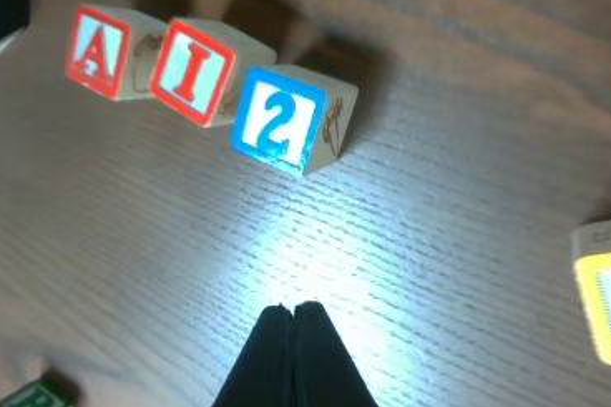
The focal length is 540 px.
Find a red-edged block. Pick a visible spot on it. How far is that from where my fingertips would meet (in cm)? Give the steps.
Where the fingertips would meet: at (284, 345), depth ≈ 9.5 cm
Red-edged block: at (211, 52), depth ≈ 18.3 cm
Ahead = object depth − fingertip depth = 18.3 − 9.5 = 8.8 cm
Right of the fingertips ≈ -2.5 cm
Down from the fingertips ≈ -6.7 cm
Distance = √(ahead² + right² + down²) = √(8.8² + (-2.5)² + (-6.7)²) = 11.3 cm
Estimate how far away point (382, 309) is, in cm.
20.1
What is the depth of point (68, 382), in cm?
29.4
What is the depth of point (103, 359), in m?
0.278
